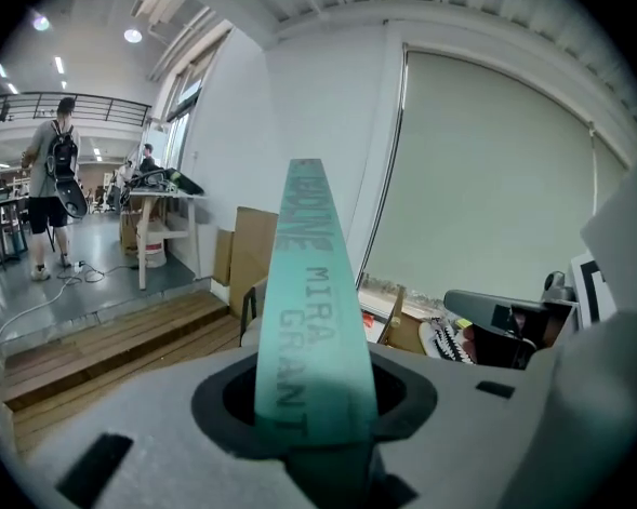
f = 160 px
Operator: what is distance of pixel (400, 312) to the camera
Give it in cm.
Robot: It's roughly 55.7 cm from the lens.
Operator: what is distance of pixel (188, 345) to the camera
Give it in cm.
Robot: It's roughly 82.3 cm from the lens.
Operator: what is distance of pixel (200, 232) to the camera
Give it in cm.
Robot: It's roughly 120.8 cm from the lens.
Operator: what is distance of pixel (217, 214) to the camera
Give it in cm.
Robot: It's roughly 137.4 cm from the lens.
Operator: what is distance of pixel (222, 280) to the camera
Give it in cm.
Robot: It's roughly 132.8 cm from the lens.
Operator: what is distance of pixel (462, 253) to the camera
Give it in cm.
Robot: It's roughly 82.8 cm from the lens.
